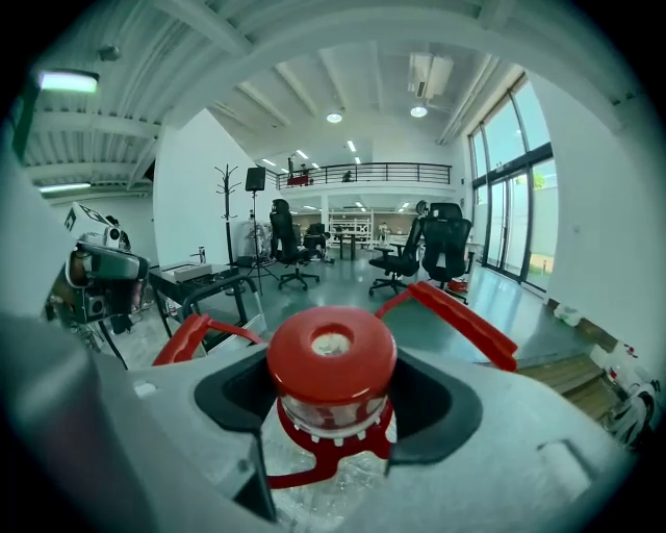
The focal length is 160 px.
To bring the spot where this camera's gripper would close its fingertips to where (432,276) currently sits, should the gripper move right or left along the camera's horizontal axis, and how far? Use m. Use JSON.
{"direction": "right", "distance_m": 1.084}

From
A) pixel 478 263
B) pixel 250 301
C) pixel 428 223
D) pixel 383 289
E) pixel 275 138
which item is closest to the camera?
pixel 428 223

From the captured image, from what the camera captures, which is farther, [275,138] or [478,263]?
[275,138]

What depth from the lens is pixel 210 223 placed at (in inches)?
104.31

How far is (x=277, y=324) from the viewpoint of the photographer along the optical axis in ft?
4.43

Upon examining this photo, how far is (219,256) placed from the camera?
294.2 centimetres

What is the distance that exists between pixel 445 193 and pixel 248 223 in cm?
652.7

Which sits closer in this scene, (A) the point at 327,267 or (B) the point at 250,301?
(B) the point at 250,301

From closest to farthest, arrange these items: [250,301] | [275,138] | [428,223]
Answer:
1. [428,223]
2. [250,301]
3. [275,138]

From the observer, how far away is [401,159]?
5.09 metres

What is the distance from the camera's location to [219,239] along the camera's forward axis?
2.91 meters

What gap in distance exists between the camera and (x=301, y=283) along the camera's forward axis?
2.40m

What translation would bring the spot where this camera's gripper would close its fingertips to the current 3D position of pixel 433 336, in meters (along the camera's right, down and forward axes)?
(0.826, 0.518, 1.031)

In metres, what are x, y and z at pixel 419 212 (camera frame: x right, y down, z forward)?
(0.916, -0.609, 1.542)

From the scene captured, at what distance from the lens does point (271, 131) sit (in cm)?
520.9

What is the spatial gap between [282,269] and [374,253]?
3.20 meters

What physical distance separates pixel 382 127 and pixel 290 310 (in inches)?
275.63

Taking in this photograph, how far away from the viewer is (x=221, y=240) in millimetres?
2958

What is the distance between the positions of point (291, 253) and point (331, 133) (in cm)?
597.7

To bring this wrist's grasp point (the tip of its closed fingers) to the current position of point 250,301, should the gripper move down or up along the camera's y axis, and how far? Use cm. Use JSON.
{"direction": "down", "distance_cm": 34.9}

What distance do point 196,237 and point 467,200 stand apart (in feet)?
23.95

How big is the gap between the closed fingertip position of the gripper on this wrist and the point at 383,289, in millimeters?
2172

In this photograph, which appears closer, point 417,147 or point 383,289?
point 383,289

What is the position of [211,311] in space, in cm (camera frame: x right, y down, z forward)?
(-128.0, 44.4, 134.9)

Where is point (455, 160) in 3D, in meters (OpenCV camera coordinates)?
(4.422, -4.000, 4.299)

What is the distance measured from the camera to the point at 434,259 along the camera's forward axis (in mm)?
1531

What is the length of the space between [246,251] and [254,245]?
1.060 ft
